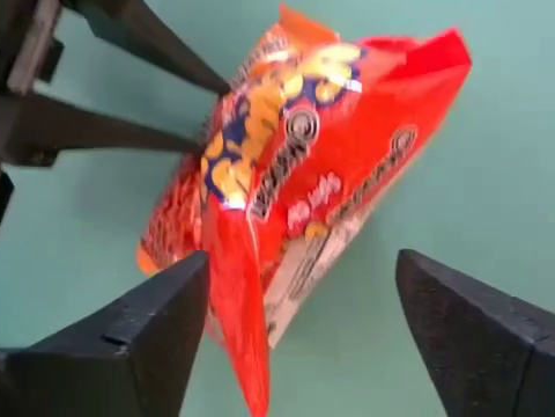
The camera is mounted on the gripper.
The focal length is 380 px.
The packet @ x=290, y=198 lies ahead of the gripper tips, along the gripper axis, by 0.018 m.
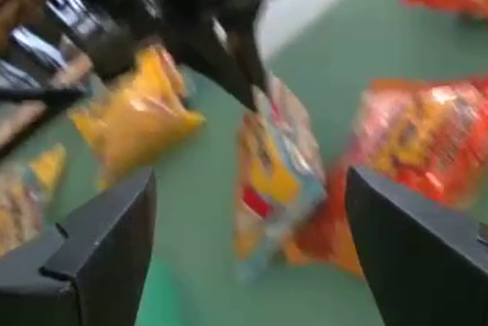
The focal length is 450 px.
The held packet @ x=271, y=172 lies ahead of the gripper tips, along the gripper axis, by 0.155 m.
